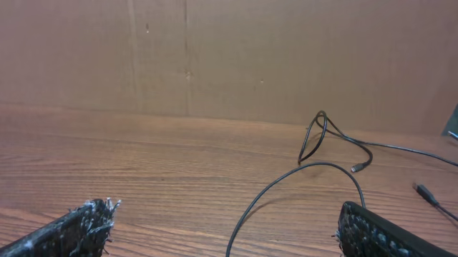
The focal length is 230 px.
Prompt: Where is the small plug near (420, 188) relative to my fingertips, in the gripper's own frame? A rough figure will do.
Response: Right by 32 cm, down by 18 cm and forward by 24 cm.

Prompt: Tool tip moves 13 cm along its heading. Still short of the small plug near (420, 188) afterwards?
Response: Yes.

